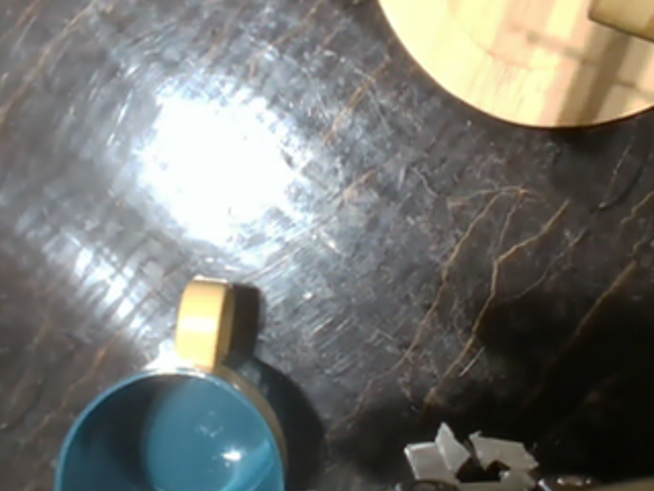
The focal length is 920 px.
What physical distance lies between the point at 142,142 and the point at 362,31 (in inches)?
4.49

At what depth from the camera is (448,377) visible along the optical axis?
430 millimetres

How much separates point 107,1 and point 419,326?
0.208m

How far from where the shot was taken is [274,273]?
0.430 meters

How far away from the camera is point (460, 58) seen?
42.1 centimetres

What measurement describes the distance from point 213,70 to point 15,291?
138mm

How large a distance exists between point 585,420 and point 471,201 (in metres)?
0.114

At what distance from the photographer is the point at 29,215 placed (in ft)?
1.406

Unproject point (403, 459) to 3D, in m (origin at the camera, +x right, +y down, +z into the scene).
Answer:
(0.036, 0.100, 0.430)

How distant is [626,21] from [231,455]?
276mm

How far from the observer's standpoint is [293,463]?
431 mm

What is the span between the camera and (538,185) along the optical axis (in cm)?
42.9

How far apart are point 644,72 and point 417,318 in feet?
0.488

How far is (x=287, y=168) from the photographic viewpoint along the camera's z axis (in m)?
0.429

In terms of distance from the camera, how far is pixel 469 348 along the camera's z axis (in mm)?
430

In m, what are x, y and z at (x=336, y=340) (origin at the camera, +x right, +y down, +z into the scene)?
(0.004, 0.044, 0.430)

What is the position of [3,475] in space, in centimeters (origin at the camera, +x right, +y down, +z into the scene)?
(-15.2, 10.8, 43.1)

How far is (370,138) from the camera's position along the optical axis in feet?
1.406
